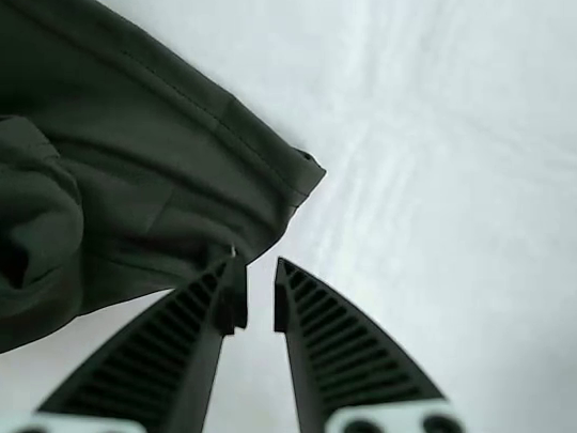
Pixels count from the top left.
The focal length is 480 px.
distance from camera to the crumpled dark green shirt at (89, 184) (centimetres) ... 18.8
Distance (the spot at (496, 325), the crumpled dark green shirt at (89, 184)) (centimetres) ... 19.4
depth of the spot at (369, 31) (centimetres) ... 18.5
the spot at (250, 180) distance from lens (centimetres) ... 19.2
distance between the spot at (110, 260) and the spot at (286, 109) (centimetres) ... 9.7
